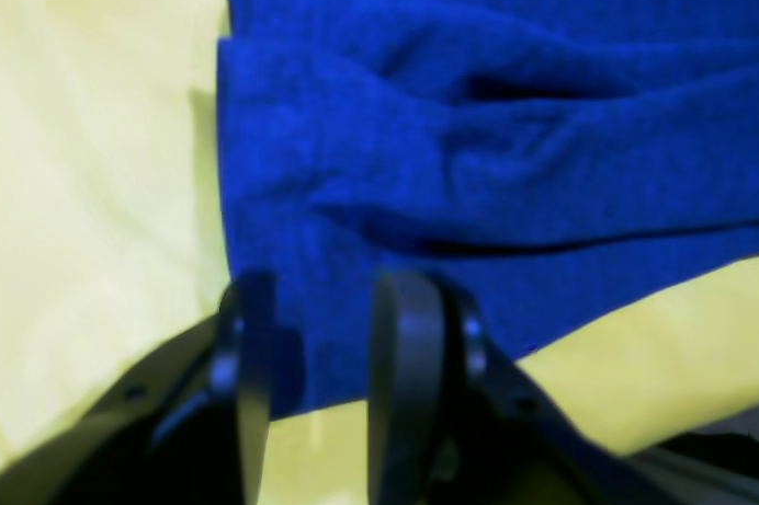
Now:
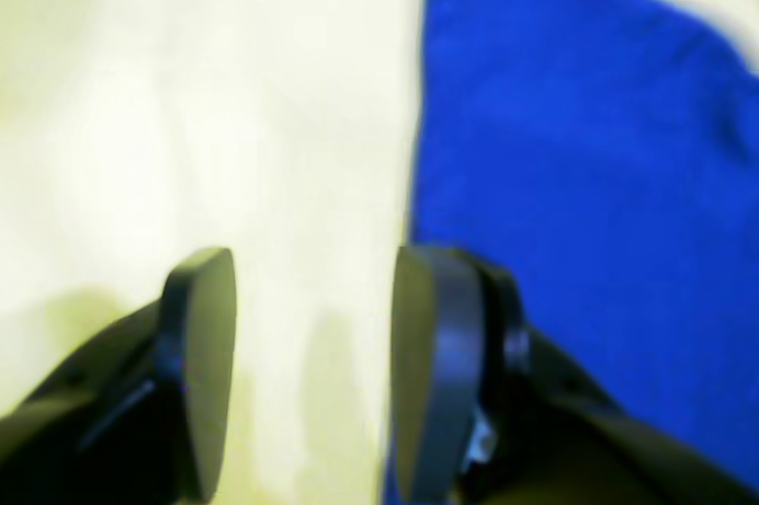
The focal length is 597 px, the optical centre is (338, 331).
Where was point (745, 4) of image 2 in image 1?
out of view
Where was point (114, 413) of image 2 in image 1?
on the gripper
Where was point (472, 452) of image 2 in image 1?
on the gripper
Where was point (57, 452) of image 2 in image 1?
on the gripper
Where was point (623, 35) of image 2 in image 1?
out of view
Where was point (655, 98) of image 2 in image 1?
out of view
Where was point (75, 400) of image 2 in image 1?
on the gripper
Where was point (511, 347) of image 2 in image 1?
on the gripper
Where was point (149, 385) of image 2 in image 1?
on the gripper
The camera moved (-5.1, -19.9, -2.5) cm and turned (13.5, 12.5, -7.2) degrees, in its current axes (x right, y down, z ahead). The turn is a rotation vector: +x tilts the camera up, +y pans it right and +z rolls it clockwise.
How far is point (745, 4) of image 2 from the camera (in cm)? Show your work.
Match in image 1: out of view, so can't triangulate
Estimated depth: about 32.4 cm
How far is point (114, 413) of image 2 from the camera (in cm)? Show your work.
Match in image 1: it moves with the camera, so can't triangulate
Estimated depth: about 7.7 cm
